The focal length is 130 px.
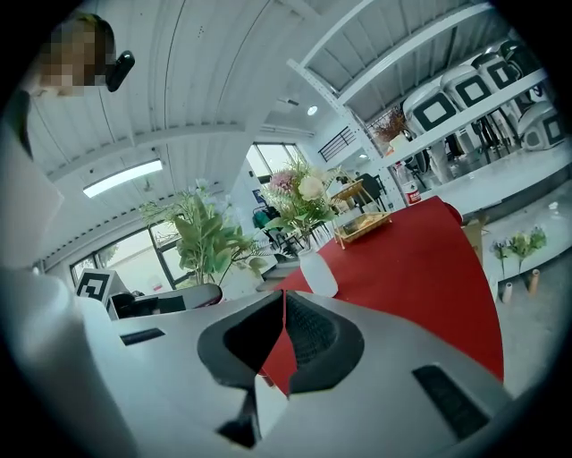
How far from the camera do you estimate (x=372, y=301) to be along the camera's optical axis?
0.664 ft

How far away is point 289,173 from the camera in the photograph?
23.2 cm

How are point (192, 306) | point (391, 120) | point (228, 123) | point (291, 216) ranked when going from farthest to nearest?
point (228, 123) → point (391, 120) → point (291, 216) → point (192, 306)

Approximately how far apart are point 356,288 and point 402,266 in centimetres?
11.4

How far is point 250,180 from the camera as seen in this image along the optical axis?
12.786 ft

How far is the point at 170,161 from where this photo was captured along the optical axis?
1721mm

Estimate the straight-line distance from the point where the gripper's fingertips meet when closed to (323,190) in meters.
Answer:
0.168

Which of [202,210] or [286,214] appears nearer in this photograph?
[202,210]

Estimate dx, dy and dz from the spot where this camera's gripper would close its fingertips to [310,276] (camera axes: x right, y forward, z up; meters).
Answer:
(0.063, 0.186, -0.063)

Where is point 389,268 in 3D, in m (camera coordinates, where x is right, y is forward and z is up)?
(0.234, 0.254, -0.097)

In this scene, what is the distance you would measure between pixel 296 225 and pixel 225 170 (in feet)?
10.188

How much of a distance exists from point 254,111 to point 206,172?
5.278ft

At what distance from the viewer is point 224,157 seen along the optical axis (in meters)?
2.404

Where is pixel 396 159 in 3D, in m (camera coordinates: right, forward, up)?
(0.541, 0.512, 0.325)

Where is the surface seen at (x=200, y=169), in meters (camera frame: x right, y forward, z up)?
(-1.728, 2.350, 1.142)

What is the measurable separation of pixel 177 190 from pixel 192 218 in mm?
3303

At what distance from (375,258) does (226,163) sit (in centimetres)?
303.6

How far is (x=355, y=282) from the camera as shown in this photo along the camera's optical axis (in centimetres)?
28.6

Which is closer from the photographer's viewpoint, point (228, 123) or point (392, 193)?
point (392, 193)

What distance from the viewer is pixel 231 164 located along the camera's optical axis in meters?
2.618

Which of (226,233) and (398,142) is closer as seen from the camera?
(226,233)

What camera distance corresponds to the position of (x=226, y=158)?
2447 mm

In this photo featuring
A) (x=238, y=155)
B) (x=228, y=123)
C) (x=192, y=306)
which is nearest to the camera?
(x=192, y=306)

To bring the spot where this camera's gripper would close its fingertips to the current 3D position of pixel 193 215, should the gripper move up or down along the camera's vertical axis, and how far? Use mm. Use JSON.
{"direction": "up", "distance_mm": 69}

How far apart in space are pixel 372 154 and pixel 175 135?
215.4 centimetres

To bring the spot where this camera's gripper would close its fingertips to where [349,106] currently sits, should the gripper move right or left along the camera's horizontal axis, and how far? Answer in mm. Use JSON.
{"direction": "right", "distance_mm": 384}

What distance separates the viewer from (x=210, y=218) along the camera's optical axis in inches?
7.18
